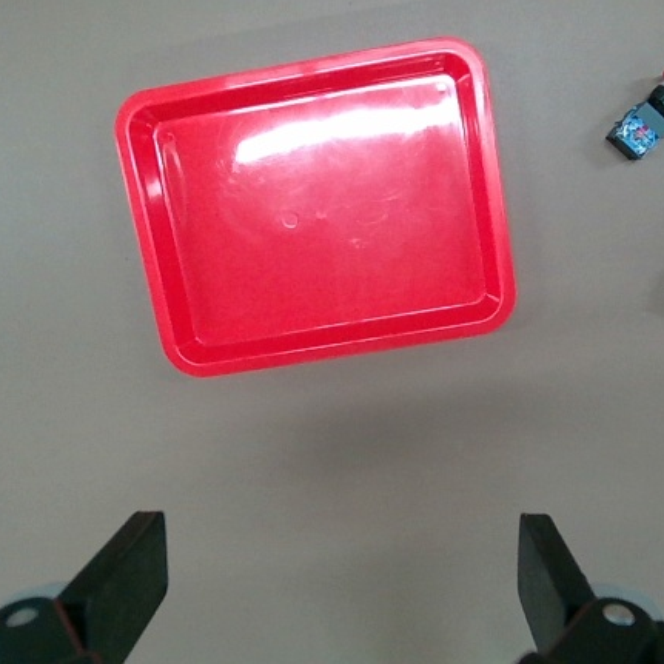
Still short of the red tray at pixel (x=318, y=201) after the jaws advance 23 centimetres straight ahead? yes
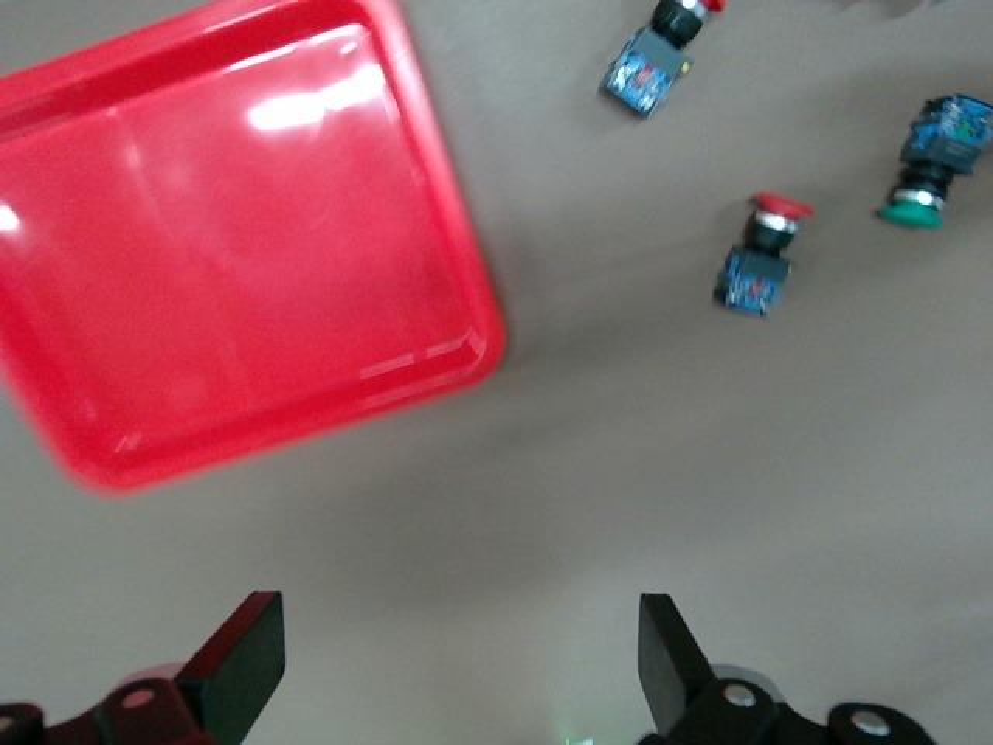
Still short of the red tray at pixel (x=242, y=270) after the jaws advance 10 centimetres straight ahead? yes
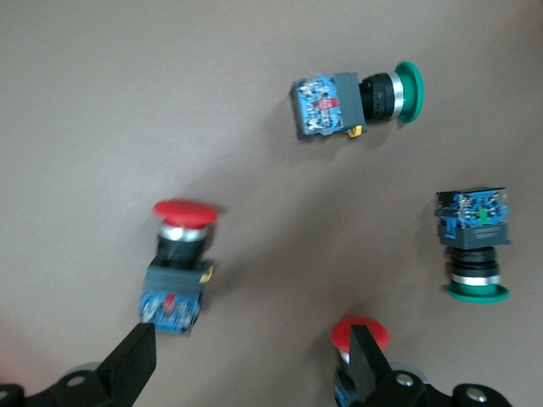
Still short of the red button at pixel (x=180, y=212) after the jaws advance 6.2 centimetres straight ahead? no
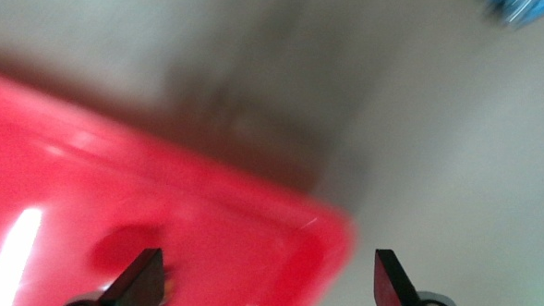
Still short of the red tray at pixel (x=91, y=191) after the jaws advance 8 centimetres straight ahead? no
